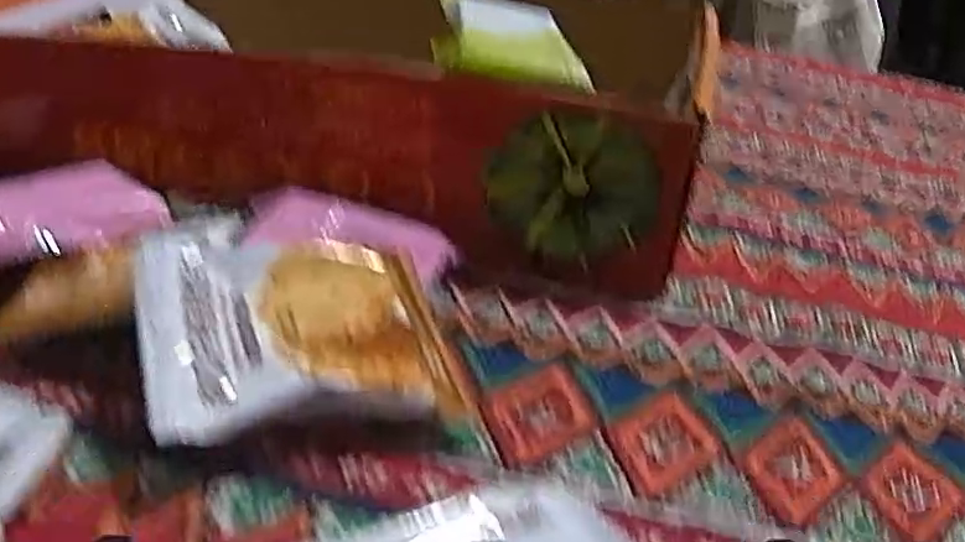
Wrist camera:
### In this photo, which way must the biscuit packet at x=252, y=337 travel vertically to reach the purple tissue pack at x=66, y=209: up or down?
Up.

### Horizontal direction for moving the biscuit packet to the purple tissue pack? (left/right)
Left.

